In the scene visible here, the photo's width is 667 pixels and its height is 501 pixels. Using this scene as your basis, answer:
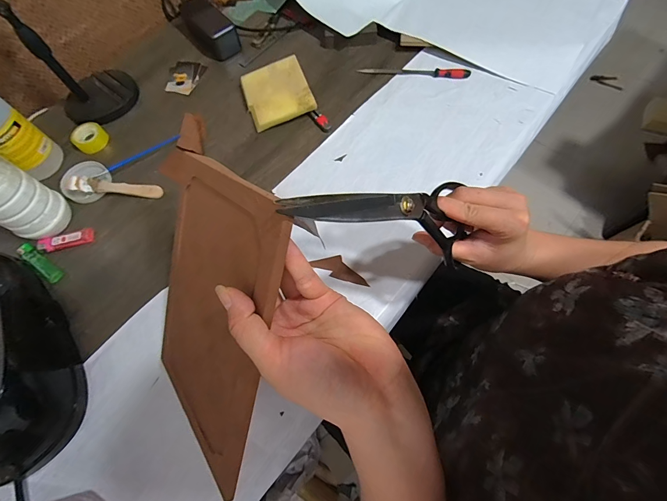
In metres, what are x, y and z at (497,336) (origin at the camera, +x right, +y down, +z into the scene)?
(0.166, 0.087, 0.337)

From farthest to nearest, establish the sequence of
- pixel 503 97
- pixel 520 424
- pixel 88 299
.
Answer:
pixel 503 97 → pixel 88 299 → pixel 520 424

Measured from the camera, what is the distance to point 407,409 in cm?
20.7

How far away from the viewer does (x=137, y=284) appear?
0.477 metres

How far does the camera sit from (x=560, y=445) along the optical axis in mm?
221

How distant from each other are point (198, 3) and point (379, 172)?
0.481 m

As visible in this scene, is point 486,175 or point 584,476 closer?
point 584,476

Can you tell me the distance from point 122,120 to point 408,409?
2.140 ft

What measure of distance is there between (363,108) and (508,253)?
0.366 metres

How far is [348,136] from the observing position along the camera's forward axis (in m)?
0.544

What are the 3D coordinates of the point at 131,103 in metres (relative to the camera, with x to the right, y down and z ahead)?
(-0.362, -0.264, 0.598)

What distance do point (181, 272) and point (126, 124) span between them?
41.3cm

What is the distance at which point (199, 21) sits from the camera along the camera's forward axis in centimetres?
60.3

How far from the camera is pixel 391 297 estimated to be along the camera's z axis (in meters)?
0.442

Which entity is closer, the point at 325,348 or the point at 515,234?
the point at 325,348

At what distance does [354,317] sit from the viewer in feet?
0.720

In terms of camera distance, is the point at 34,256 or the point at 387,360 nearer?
the point at 387,360

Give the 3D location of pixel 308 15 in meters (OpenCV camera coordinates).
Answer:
(-0.047, -0.439, 0.621)

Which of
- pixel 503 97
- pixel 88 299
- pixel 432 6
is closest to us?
pixel 88 299

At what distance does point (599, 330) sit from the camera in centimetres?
24.8

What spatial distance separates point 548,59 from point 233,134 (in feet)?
1.865

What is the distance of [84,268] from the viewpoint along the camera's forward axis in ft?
1.588

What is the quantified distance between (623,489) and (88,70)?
931 mm
